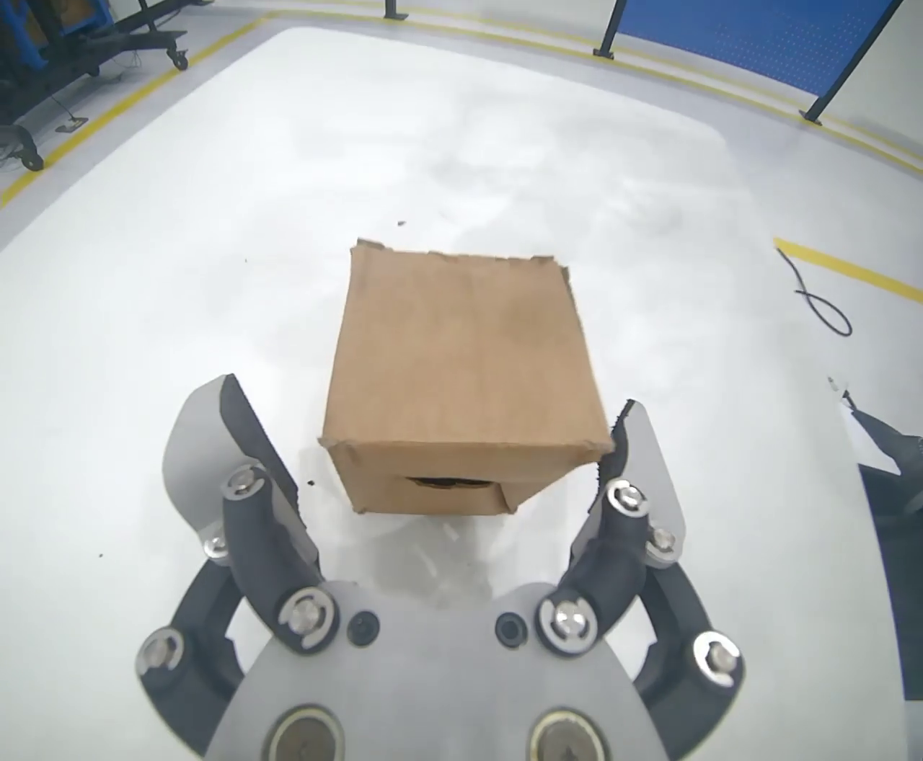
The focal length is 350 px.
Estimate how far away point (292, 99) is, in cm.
33.1
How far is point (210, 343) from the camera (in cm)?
19.1
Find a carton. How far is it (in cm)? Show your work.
Pixel: (463, 374)
Edges: (331, 373), (600, 397)
Size in the image = √((600 − 331)² + (397 − 373)²) = 270 px
Real size ≈ 7.6 cm
Distance from the camera = focal length × real size ÷ size in the image = 350 × 7.6 ÷ 270 = 9.9 cm
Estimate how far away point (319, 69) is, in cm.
36.9
